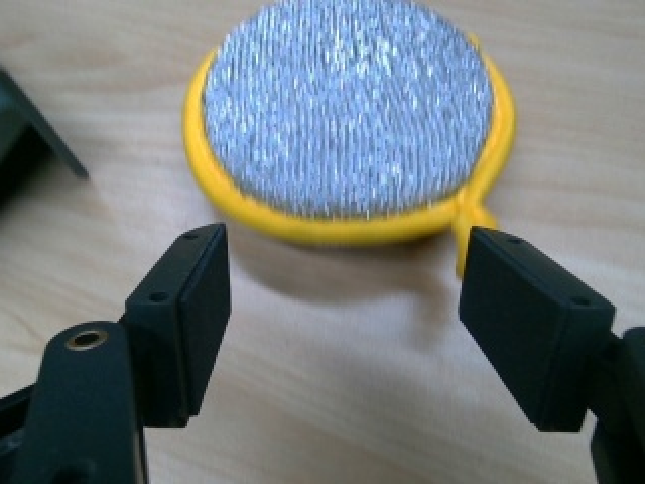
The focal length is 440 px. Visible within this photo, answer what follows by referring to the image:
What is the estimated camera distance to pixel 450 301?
14.8 centimetres

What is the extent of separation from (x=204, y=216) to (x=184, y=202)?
0.035ft

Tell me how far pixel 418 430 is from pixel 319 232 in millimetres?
66

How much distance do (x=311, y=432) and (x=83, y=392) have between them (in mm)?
89

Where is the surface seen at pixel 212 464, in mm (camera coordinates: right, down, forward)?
(-33, 66, 128)

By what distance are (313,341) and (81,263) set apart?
90mm

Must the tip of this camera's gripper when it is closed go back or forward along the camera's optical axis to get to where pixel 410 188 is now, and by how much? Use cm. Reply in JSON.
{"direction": "forward", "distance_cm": 2.0}

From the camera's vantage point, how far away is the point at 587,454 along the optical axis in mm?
127

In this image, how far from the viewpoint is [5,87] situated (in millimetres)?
134

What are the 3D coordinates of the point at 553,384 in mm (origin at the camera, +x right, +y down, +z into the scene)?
(38, 24, 73)

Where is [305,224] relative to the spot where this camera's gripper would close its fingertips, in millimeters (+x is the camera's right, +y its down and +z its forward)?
(-11, -12, 20)

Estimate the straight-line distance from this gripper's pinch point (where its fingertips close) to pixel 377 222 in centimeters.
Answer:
2.5

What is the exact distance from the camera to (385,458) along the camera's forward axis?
12.8cm

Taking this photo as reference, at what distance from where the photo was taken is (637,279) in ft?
0.494

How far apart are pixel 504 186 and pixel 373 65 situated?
0.067 metres

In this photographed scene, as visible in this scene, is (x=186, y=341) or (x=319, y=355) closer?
(x=186, y=341)

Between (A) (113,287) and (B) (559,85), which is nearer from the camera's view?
(A) (113,287)

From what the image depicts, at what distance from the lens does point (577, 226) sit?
15.9cm

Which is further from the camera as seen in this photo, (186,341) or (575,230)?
(575,230)

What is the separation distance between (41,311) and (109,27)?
146 millimetres

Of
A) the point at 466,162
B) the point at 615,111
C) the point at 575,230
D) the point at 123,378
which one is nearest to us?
the point at 123,378

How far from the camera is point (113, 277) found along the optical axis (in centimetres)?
15.5

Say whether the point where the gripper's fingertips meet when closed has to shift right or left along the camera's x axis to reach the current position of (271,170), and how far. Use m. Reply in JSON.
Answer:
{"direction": "left", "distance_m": 0.022}

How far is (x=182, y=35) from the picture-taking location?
0.210m

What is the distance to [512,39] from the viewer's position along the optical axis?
20.3 cm

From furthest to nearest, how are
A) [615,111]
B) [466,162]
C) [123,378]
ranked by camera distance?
[615,111] → [466,162] → [123,378]

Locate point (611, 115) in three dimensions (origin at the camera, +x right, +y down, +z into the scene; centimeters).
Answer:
(11.8, -5.2, 18.1)
